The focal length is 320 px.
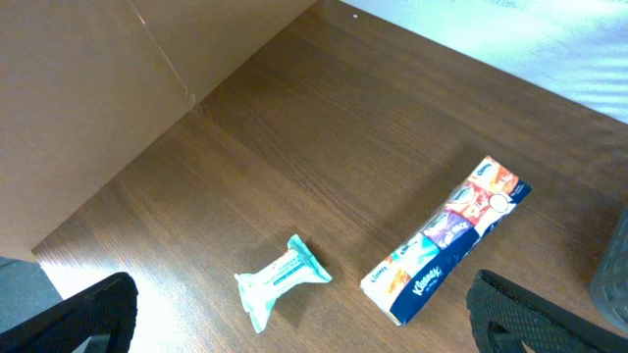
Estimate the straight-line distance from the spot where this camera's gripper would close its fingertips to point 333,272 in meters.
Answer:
0.396

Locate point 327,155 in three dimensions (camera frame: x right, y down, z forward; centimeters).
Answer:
(2.2, -3.9, 56.7)

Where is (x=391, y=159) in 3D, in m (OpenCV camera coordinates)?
(0.131, -0.031, 0.548)

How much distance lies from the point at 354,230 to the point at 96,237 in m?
0.444

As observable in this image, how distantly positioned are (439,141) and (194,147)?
449 mm

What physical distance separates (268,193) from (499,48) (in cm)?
49.6

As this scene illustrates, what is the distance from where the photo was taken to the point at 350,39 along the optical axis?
691 millimetres

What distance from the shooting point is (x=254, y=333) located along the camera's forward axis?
450mm

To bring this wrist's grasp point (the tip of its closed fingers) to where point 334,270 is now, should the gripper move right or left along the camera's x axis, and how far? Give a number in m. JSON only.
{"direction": "right", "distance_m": 0.030}

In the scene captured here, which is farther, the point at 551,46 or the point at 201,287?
the point at 551,46

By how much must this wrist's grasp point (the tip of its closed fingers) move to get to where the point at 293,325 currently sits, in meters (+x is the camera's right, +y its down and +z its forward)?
(-0.029, 0.175, 0.354)

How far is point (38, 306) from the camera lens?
3.965 ft

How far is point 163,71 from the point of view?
1.838 feet

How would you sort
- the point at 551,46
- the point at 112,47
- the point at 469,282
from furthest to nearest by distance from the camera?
the point at 551,46 > the point at 112,47 > the point at 469,282

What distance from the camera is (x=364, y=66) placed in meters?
0.651

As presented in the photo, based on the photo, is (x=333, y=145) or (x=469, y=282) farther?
(x=333, y=145)

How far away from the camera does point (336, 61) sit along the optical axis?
667 mm

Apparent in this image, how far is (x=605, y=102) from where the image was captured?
52.7 centimetres

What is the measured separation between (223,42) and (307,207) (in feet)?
1.216

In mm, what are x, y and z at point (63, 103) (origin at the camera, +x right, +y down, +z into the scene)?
(-371, -109, 465)

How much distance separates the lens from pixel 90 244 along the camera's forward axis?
54.3 centimetres

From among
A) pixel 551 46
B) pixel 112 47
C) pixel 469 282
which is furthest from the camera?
pixel 551 46

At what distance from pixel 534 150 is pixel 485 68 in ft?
0.630

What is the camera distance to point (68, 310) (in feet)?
0.221

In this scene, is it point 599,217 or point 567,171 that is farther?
point 567,171

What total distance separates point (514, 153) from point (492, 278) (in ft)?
1.724

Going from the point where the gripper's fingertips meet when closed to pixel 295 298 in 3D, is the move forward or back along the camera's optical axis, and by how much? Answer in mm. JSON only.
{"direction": "forward", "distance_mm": 370}
